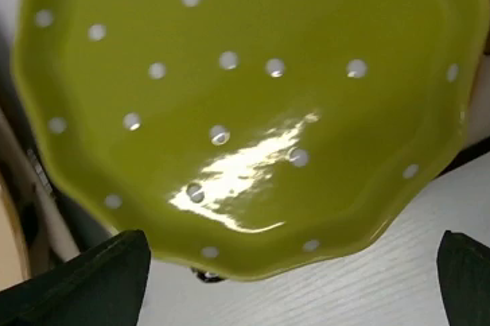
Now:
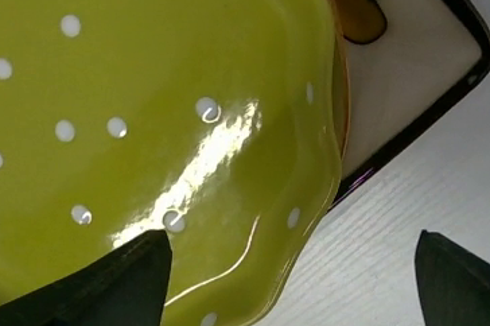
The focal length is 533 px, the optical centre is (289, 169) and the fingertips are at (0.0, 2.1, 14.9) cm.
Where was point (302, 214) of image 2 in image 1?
[420, 170]
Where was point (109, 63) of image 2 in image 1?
[285, 14]
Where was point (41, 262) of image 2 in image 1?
[167, 168]
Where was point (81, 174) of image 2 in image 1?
[229, 100]
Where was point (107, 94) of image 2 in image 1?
[274, 39]
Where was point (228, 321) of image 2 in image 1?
[328, 248]
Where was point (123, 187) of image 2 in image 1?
[263, 119]
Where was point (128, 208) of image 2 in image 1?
[262, 137]
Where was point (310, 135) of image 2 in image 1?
[439, 109]
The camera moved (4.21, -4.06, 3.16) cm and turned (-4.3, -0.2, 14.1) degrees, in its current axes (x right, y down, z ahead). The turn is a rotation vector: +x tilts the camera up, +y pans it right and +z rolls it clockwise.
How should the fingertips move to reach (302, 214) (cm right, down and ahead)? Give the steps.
Match in image 1: (420, 170)
Lens distortion: small
Corrected for the turn = (420, 170) rotated by (4.3, 0.2, -14.1) degrees = (414, 98)
Disparity in y = 98 − 214 = -116 px
Pixels from centre = 98 − 169 = -71 px
Depth = (focal length × move down − pixels from centre × move ahead) / disparity = (533 × (-4.06) − (-71) × 3.16) / (-116) = (-2163.98 − (-224.36)) / (-116) = -1939.62 / (-116) = 16.7 cm
Right of the camera = (x − centre x) × depth / focal length = (302 − 289) × 16.7 / 533 = 0.4 cm
Down from the camera = (y − centre y) × depth / focal length = (214 − 169) × 16.7 / 533 = 1.4 cm
From the fingertips = (right, down, depth) − fingertips = (0.4, 1.4, 16.7) − (0.0, 2.1, 14.9) = (0.4, -0.7, 1.8) cm
Is that point where the fingertips would close? no
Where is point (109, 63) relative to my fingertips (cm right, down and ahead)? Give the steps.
Match in image 1: (285, 14)
Lens distortion: small
Corrected for the turn = (285, 14) rotated by (4.3, 0.2, -14.1) degrees = (243, -24)
Disparity in x = 243 − 109 = 134 px
Pixels from centre = 243 − 289 = -46 px
Depth = (focal length × move right − pixels from centre × move ahead) / disparity = (533 × 4.21 − (-46) × 3.16) / 134 = (2243.93 − (-145.36)) / 134 = 2389.29 / 134 = 17.8 cm
Right of the camera = (x − centre x) × depth / focal length = (109 − 289) × 17.8 / 533 = -6.0 cm
Down from the camera = (y − centre y) × depth / focal length = (63 − 169) × 17.8 / 533 = -3.5 cm
From the fingertips = (right, down, depth) − fingertips = (-6.0, -3.5, 17.8) − (0.0, 2.1, 14.9) = (-6.0, -5.6, 2.9) cm
Is that point where the fingertips would close? no
